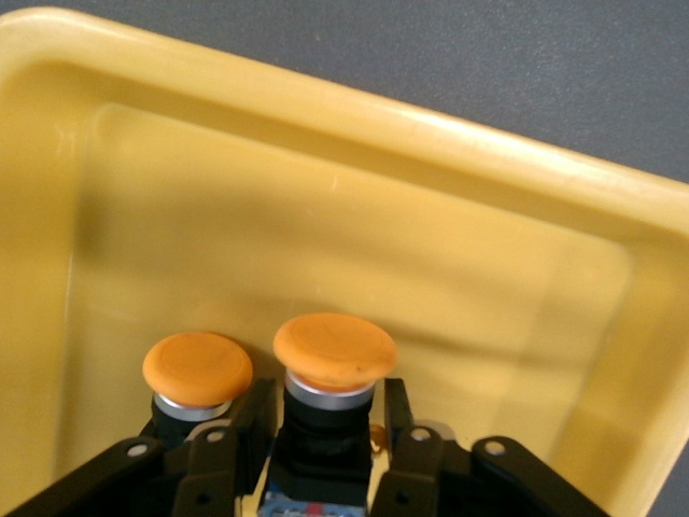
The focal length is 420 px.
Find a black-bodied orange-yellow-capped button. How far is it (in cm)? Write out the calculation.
Pixel: (335, 357)
Opposite edges: (273, 352), (397, 352)
Span in the image = 397 - 273 = 124 px
Actual span ≈ 3.8 cm
Distance from the camera = focal length · actual span / span in the image = 420 · 3.8 / 124 = 12.9 cm
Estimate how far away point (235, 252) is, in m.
0.166
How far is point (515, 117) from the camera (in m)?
0.152
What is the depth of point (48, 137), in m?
0.143
